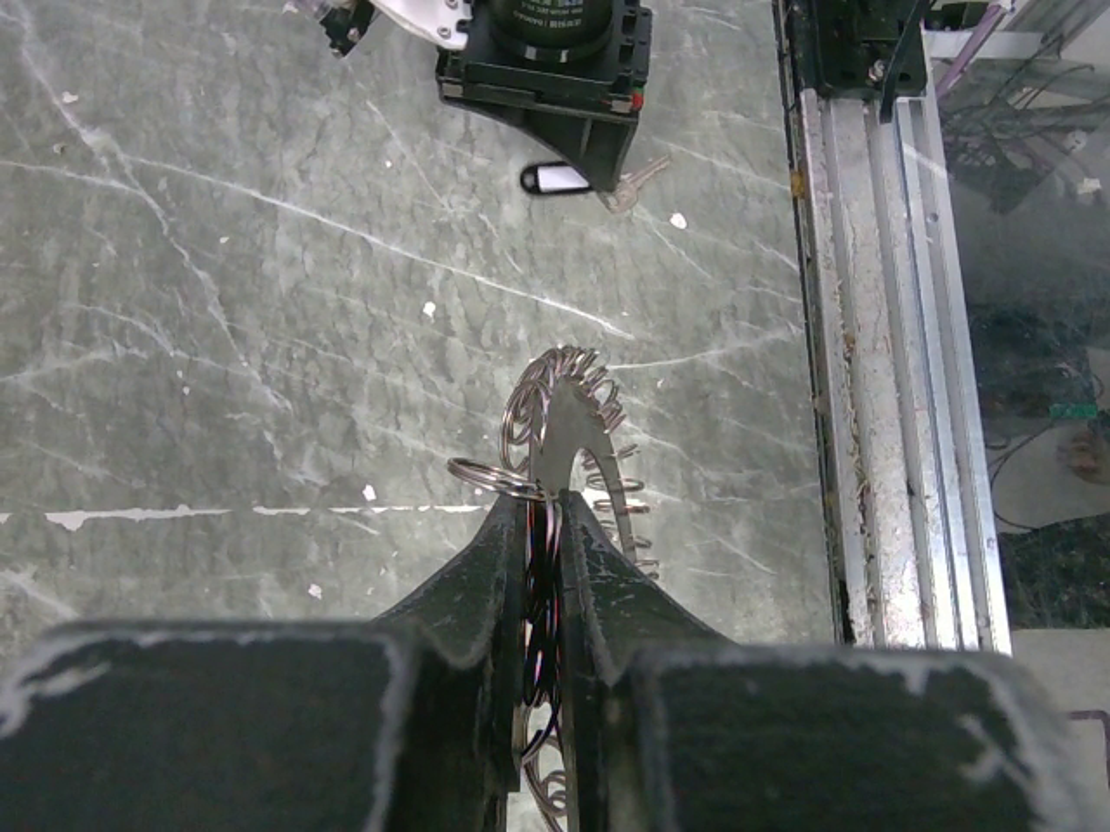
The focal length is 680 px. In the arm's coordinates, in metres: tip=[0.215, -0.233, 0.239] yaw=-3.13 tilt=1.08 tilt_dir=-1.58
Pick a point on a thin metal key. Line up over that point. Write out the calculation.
Thin metal key: at (626, 195)
Going straight down, the gripper lands at: (552, 541)
Offset right in the image: about 0.045 m
Offset up in the image: about 0.209 m
Image right, in the arm's axes = (cos(yaw), sin(yaw)) = (cos(-3.13), sin(-3.13)) = (-1.000, -0.012)
Image up, in the arm's axes = (-sin(yaw), cos(yaw)) = (0.012, -1.000)
Move = offset right * image right + offset up * image up = 0.045 * (-1.000, -0.012) + 0.209 * (0.012, -1.000) = (-0.042, -0.210) m
Target = tip + move = (0.215, -0.233) + (-0.042, -0.210) = (0.173, -0.443) m
Length of the move = sqrt((-0.042)^2 + (-0.210)^2) = 0.214 m
Lined up before moving (within 0.02 m)? 0.214 >= 0.02, so no
